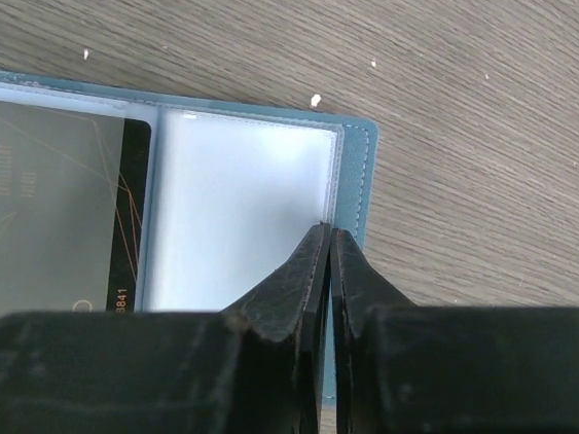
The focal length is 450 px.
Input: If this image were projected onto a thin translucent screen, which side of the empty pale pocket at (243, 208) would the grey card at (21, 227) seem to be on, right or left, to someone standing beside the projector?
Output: left
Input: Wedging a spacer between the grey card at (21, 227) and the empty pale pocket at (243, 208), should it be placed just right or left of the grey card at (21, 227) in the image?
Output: right
